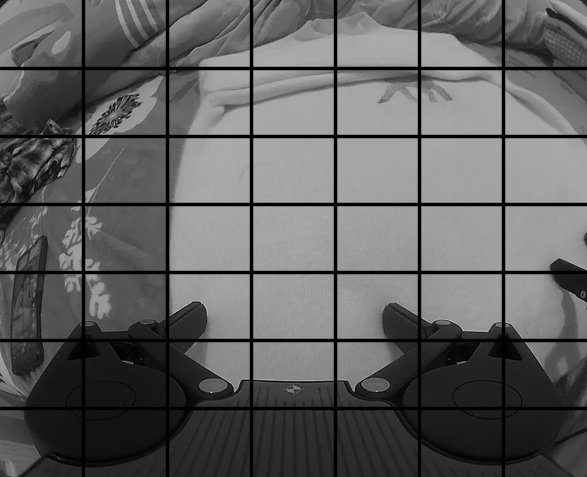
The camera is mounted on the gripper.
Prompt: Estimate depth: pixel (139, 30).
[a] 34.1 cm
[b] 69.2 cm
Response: [a]

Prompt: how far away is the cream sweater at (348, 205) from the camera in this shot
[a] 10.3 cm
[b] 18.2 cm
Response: [b]

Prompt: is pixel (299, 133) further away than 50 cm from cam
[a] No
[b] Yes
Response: [a]

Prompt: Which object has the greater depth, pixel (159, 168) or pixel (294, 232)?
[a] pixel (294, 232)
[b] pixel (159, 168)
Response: [b]

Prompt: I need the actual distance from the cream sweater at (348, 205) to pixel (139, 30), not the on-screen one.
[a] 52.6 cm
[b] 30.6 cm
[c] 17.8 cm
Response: [a]

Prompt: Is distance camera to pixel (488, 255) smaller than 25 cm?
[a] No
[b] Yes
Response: [b]

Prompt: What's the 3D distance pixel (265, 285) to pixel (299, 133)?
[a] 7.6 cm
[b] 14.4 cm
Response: [b]

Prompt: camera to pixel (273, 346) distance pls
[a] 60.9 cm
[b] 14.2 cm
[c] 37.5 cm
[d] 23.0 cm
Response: [b]

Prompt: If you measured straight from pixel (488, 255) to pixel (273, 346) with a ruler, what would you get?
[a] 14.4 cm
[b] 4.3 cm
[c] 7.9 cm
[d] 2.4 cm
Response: [a]

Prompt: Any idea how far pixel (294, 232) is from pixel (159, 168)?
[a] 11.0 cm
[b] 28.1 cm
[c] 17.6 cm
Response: [c]

